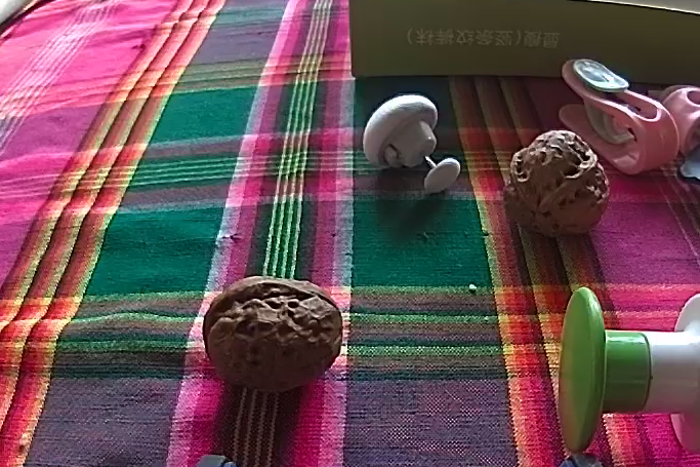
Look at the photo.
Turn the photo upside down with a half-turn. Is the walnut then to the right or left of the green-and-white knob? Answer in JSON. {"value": "right"}
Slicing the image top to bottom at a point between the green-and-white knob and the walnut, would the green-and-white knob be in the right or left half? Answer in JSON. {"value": "right"}
